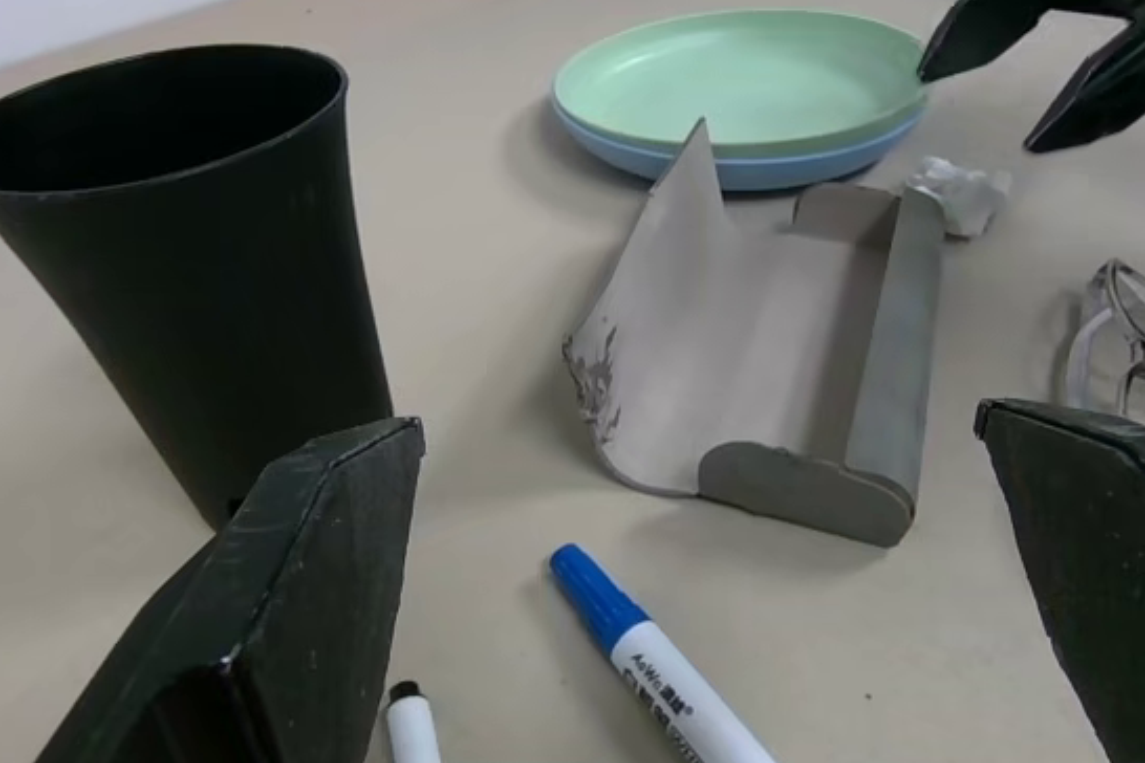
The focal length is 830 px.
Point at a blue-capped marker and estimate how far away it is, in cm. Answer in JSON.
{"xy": [724, 751], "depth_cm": 18.4}
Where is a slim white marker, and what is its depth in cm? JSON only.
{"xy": [412, 728], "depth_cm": 19.3}
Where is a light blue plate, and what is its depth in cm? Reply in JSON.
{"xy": [779, 172], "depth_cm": 38.4}
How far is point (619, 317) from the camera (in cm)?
27.1
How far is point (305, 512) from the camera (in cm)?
7.0
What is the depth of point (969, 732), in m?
0.198
